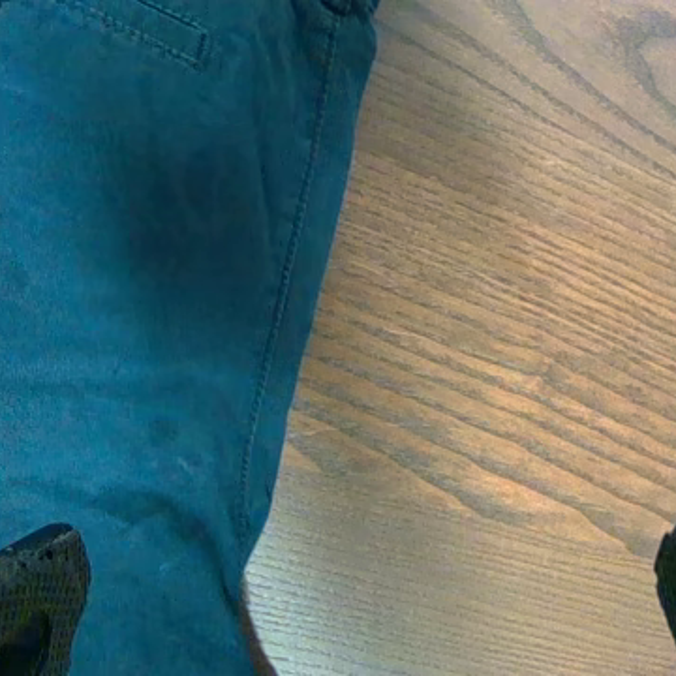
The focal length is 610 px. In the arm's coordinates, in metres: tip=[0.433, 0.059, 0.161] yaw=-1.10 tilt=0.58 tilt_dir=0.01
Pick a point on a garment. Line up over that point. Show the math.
Garment: pixel (59, 166)
Going straight down, the gripper lands at: (263, 443)
Error right in the picture ≈ -0.070 m
Error up in the picture ≈ 0.092 m
Picture right, in the arm's axes = (cos(yaw), sin(yaw)) = (cos(-1.10), sin(-1.10)) = (0.454, -0.891)
Picture up, in the arm's axes = (-sin(yaw), cos(yaw)) = (0.891, 0.454)
Move = error right × picture right + error up × picture up = -0.070 × (0.454, -0.891) + 0.092 × (0.891, 0.454) = (0.050, 0.104) m
Goal = tip + move = (0.433, 0.059) + (0.050, 0.104) = (0.483, 0.163) m
Distance to move = √(0.050² + 0.104²) = 0.115 m
Lined up already (within 0.02 m)? 0.115 ≥ 0.02, so no
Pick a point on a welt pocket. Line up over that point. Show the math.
Welt pocket: pixel (171, 34)
Going straight down, the gripper lands at: (263, 443)
Error right in the picture ≈ -0.038 m
Error up in the picture ≈ 0.142 m
Picture right, in the arm's axes = (cos(yaw), sin(yaw)) = (cos(-1.10), sin(-1.10)) = (0.454, -0.891)
Picture up, in the arm's axes = (-sin(yaw), cos(yaw)) = (0.891, 0.454)
Move = error right × picture right + error up × picture up = -0.038 × (0.454, -0.891) + 0.142 × (0.891, 0.454) = (0.109, 0.098) m
Goal = tip + move = (0.433, 0.059) + (0.109, 0.098) = (0.542, 0.157) m
Distance to move = √(0.109² + 0.098²) = 0.147 m
Lined up already (within 0.02 m)? 0.147 ≥ 0.02, so no
